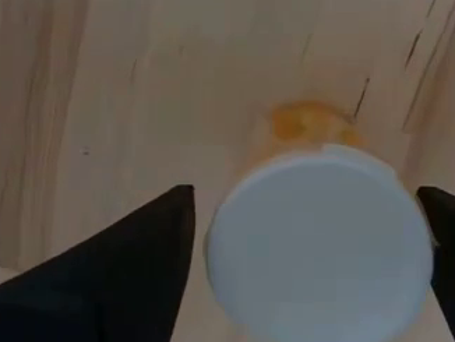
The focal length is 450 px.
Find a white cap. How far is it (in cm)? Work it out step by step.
Pixel: (320, 256)
Edge pixels: (213, 290), (424, 220)
Span in the image = sqrt((424 - 213)^2 + (290 - 220)^2) = 222 px
Real span: about 4.3 cm
Distance from the camera = focal length * real span / span in the image = 450 * 4.3 / 222 = 8.7 cm
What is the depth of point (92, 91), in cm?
15.0
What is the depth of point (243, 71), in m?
0.146
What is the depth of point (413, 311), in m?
0.088
